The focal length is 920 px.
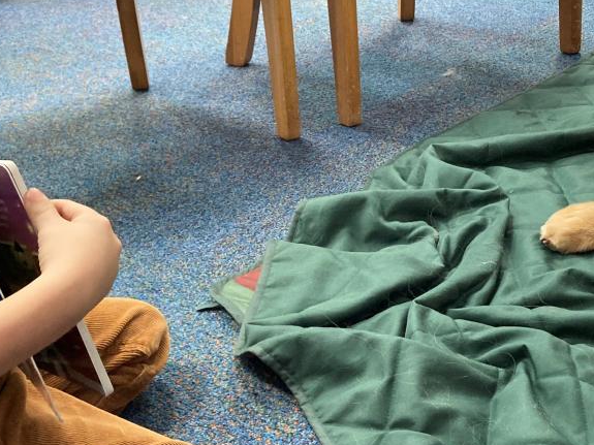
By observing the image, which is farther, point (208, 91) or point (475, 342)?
point (208, 91)

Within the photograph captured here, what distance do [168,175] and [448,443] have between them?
0.97 metres

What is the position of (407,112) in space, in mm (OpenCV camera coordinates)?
(251, -251, 2083)

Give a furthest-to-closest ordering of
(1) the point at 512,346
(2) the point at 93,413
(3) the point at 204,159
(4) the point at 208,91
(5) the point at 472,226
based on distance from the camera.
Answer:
(4) the point at 208,91, (3) the point at 204,159, (5) the point at 472,226, (1) the point at 512,346, (2) the point at 93,413

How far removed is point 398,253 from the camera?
56.4 inches

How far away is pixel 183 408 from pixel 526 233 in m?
0.65

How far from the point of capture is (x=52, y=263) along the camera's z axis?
29.4 inches

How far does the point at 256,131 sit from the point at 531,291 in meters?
0.88

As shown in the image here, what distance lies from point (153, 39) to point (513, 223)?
1514mm

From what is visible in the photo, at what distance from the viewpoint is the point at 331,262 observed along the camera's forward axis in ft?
4.70

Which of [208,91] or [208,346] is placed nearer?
[208,346]

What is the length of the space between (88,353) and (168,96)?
151cm

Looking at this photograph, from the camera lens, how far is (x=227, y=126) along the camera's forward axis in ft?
6.84

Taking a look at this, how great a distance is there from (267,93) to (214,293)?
0.94m

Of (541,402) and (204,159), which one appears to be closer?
(541,402)

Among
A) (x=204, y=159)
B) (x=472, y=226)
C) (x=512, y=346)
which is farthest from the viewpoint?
(x=204, y=159)

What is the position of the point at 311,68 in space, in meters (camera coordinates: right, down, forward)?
(0.04, -0.40, 2.41)

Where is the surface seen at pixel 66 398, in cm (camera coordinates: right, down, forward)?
(-25, 19, 103)

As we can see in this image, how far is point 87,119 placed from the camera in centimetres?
220

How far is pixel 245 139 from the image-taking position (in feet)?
6.58

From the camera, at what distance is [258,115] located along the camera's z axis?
2.14 m

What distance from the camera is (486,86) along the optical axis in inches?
86.2

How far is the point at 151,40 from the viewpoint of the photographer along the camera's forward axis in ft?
8.92
